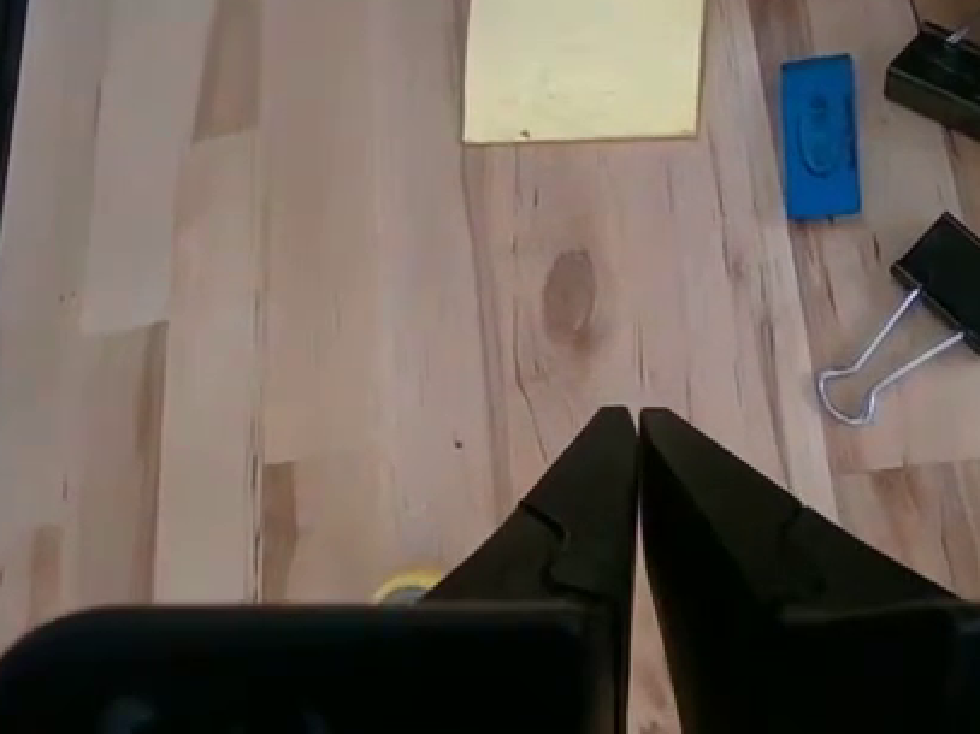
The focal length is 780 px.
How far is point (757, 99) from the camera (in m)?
0.227
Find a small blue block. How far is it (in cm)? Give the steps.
Location: (822, 75)
Edges: (784, 139), (857, 135)
Size in pixels = √((857 - 784)² + (139 - 135)²) = 73 px
Real size ≈ 1.9 cm
Distance = focal length · real size / size in pixels = 780 · 1.9 / 73 = 20.3 cm
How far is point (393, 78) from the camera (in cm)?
27.4
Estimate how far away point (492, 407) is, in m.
0.233
